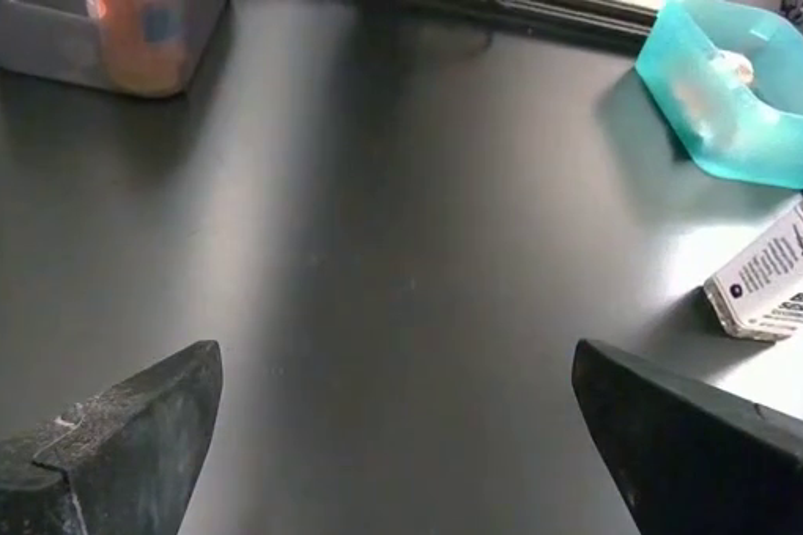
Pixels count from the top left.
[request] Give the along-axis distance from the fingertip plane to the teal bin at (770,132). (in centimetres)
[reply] Roughly 29.2 centimetres.
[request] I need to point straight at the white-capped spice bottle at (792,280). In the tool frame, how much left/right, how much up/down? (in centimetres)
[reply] To line the gripper up with the white-capped spice bottle at (792,280) in its own frame, it should move 21.8 centimetres right and 4.0 centimetres down.
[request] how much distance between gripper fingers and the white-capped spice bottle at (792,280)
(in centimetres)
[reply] About 27.1 centimetres from the white-capped spice bottle at (792,280).
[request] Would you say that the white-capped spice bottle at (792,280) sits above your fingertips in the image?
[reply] Yes.
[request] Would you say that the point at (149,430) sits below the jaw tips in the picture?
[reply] Yes.
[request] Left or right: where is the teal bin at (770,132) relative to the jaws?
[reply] From what I can see, right.
